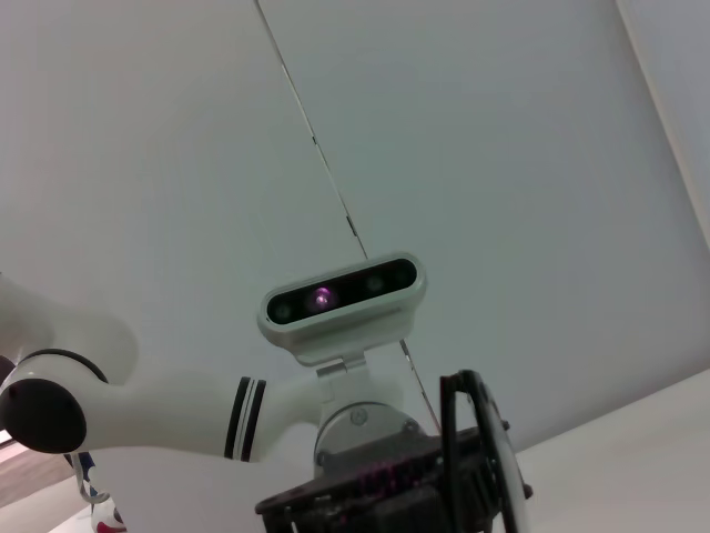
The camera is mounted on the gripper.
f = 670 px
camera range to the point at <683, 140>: 81 cm
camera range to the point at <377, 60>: 79 cm
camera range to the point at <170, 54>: 77 cm
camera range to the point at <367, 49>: 79 cm
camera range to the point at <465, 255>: 82 cm
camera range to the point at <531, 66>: 81 cm
